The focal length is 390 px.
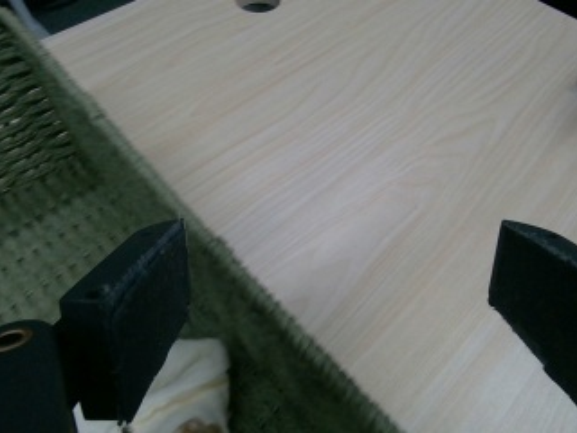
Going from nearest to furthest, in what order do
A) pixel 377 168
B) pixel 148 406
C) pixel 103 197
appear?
pixel 148 406
pixel 103 197
pixel 377 168

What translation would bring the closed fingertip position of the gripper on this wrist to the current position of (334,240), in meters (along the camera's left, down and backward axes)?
(-0.018, 0.010, -0.166)

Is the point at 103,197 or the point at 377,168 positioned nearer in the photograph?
the point at 103,197

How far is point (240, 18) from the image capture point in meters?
0.41

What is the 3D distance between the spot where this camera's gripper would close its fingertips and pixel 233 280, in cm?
4.7

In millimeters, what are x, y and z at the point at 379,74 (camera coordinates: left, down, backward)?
(-88, -136, -371)

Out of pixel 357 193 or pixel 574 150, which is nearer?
pixel 357 193

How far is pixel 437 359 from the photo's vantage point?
0.780 feet

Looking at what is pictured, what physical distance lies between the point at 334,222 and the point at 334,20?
250 mm

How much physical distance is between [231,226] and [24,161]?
15.3 centimetres

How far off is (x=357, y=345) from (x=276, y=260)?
0.254 feet

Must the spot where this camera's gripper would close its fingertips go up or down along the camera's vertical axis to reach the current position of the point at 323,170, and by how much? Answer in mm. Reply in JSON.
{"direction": "up", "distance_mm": 44}

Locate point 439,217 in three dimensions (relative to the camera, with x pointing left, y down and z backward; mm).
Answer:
(-114, 1, -290)

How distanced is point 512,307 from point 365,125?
0.886 ft

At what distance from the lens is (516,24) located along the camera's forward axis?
1.370 ft

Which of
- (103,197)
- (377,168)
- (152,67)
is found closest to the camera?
(103,197)

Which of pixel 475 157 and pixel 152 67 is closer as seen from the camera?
pixel 475 157

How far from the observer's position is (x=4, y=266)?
0.864 feet

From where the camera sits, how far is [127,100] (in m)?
0.35

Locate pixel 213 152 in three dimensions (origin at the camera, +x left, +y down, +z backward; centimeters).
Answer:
(6.0, -5.2, -32.0)

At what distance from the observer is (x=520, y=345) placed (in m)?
0.24

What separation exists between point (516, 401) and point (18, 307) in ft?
1.01

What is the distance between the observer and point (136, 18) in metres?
0.41

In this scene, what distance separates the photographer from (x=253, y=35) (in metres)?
0.40

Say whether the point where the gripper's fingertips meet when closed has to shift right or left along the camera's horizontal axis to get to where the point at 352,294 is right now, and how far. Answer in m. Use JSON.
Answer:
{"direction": "right", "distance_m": 0.028}

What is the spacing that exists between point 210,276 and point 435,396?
6.17 inches

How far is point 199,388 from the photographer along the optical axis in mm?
193
